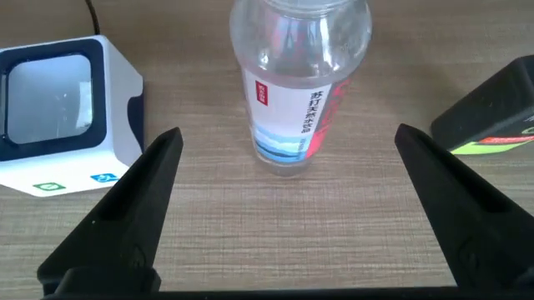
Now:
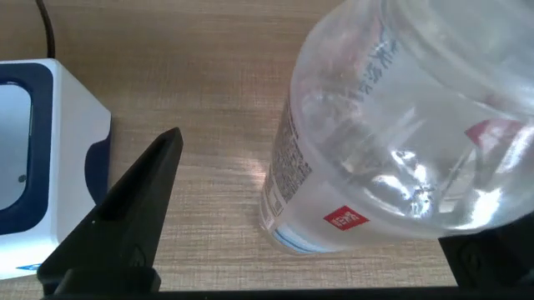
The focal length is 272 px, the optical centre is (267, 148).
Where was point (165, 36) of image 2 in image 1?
[180, 15]
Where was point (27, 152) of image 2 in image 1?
[92, 99]
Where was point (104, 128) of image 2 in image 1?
[139, 87]
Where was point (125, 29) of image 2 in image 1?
[149, 13]
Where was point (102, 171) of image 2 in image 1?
[139, 118]
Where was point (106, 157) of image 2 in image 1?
[141, 109]
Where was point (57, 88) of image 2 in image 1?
[106, 56]
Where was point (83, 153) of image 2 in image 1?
[125, 103]
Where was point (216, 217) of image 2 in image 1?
[223, 150]
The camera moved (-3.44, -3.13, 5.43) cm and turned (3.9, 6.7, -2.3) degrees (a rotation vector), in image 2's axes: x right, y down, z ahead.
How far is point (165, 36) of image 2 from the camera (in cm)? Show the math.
Same point in image 1: (180, 15)
Lens distortion: small
With the camera's turn undone = (180, 15) rotated by (-3.9, -6.7, 2.3) degrees = (152, 28)
Parallax in x = 152 - 165 = -13 px
Pixels from centre = 152 - 267 = -115 px
Depth = (focal length · move right - pixels from centre · move ahead) / parallax = (272 · (-3.44) - (-115) · 5.43) / (-13) = (-935.68 - (-624.45)) / (-13) = -311.23 / (-13) = 23.9 cm
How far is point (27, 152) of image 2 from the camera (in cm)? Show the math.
Same point in image 1: (92, 99)
Lens distortion: small
With the camera's turn undone = (92, 99) rotated by (-3.9, -6.7, 2.3) degrees = (48, 106)
Parallax in y = 106 - 152 = -46 px
Pixels from centre = 106 - 148 = -42 px
Depth = (focal length · move down - pixels from centre · move ahead) / parallax = (272 · (-3.13) - (-42) · 5.43) / (-46) = (-851.36 - (-228.06)) / (-46) = -623.3 / (-46) = 13.5 cm
